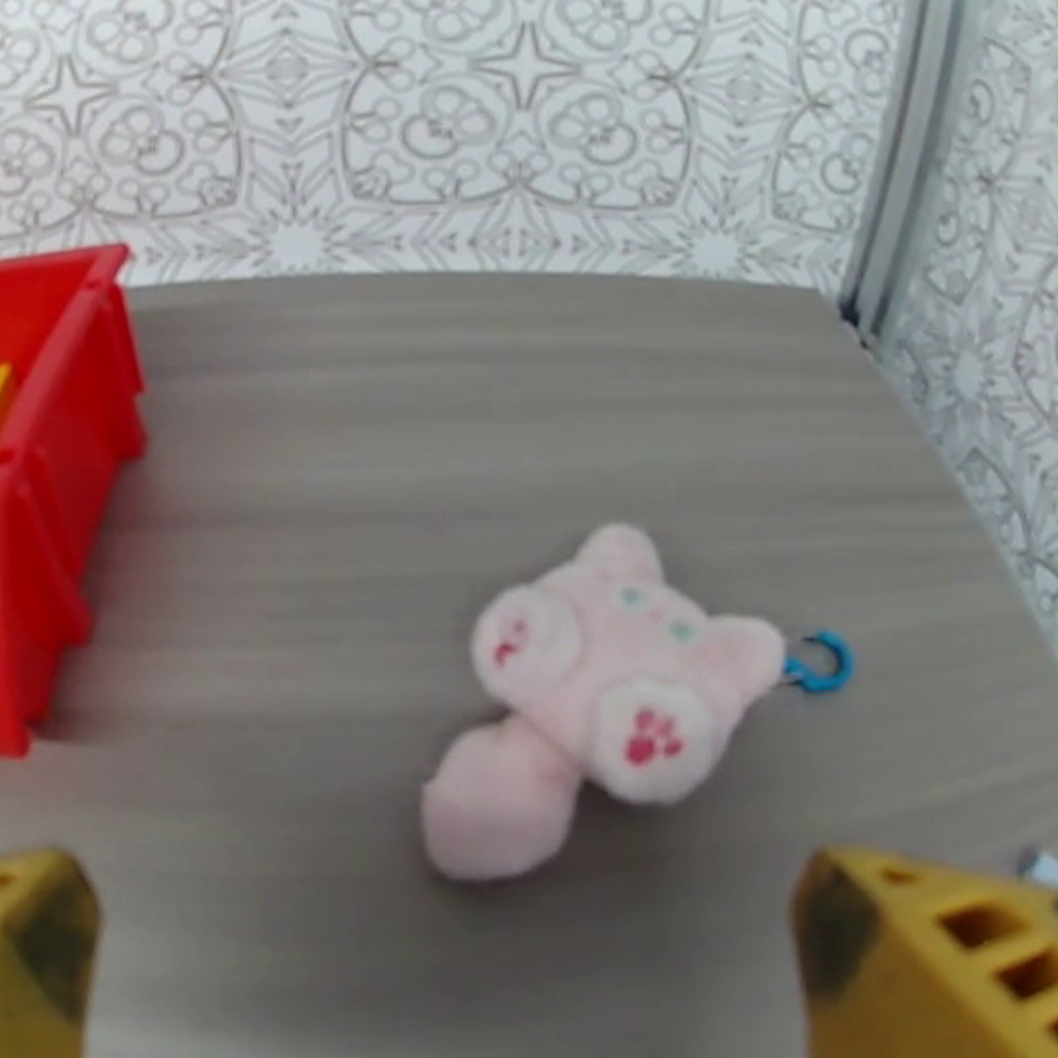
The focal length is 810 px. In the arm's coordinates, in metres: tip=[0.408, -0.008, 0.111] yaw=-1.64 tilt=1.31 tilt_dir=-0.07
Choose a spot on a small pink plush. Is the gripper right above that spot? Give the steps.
Small pink plush: at (623, 685)
Going straight down, the gripper lands at: (462, 1037)
Gap right in the image: about 0.038 m
Gap up in the image: about 0.076 m
Image right, in the arm's axes = (cos(yaw), sin(yaw)) = (cos(-1.64), sin(-1.64)) = (-0.069, -0.998)
Image up, in the arm's axes = (-sin(yaw), cos(yaw)) = (0.998, -0.069)
Move = gap right * image right + gap up * image up = 0.038 * (-0.069, -0.998) + 0.076 * (0.998, -0.069) = (0.073, -0.043) m
Goal = tip + move = (0.408, -0.008) + (0.073, -0.043) = (0.481, -0.051) m
Distance to move = sqrt(0.073^2 + (-0.043)^2) = 0.085 m
Lined up (within 0.02 m)? 0.085 >= 0.02, so no
